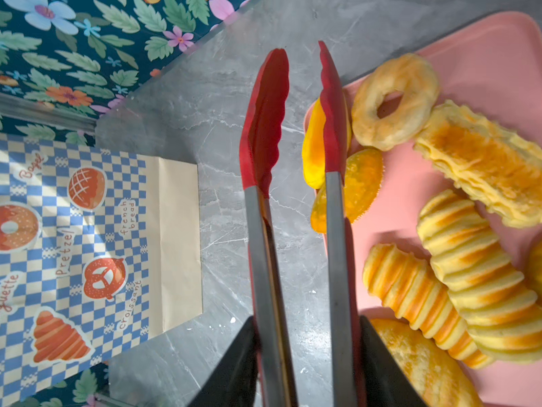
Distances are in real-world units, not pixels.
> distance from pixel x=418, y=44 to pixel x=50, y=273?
about 51.4cm
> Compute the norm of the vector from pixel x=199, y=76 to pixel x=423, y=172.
about 46.5cm
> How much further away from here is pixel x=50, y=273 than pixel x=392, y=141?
about 9.0cm
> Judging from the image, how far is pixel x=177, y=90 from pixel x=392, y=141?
about 49.3cm
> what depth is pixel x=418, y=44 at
about 25.2cm
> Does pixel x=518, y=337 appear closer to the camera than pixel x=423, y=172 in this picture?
yes
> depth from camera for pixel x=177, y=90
about 54.2cm
